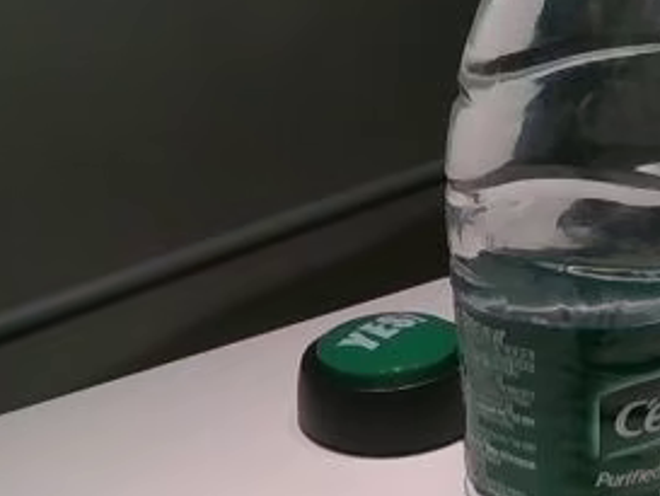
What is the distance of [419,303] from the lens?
55.0 centimetres

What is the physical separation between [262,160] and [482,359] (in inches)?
33.18

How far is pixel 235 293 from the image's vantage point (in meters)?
1.080

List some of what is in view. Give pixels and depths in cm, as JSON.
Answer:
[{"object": "bottle", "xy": [588, 218], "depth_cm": 20.4}]

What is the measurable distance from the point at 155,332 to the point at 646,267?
870 mm

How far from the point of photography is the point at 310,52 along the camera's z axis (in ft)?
3.487

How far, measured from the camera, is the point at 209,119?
1008 mm

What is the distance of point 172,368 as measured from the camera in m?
0.510

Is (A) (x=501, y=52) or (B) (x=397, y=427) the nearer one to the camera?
(A) (x=501, y=52)

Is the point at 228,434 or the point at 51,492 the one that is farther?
the point at 228,434

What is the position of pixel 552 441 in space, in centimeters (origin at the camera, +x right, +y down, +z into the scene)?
(5.3, 4.6, 22.3)

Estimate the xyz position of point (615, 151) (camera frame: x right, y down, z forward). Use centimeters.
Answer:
(5.9, -2.0, 20.0)

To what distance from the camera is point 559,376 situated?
0.709 feet

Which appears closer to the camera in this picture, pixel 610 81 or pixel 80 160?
pixel 610 81

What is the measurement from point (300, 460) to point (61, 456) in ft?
0.385

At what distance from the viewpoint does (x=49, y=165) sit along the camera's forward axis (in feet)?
3.019

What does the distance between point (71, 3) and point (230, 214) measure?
0.277 metres

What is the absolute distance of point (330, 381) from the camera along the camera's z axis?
1.319 feet
